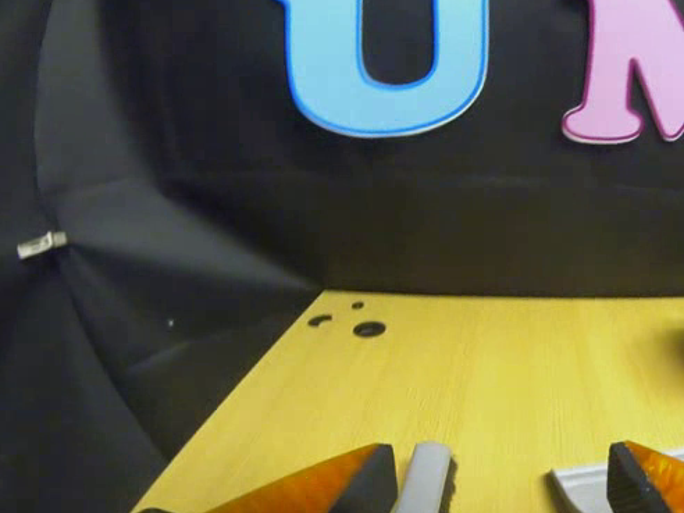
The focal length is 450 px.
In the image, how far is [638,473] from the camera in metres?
0.087

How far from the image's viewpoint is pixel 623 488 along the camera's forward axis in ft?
0.302

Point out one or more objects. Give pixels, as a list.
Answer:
- table (506, 369)

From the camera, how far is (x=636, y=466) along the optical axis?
0.090m

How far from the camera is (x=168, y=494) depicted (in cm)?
37.2

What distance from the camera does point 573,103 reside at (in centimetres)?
44.7
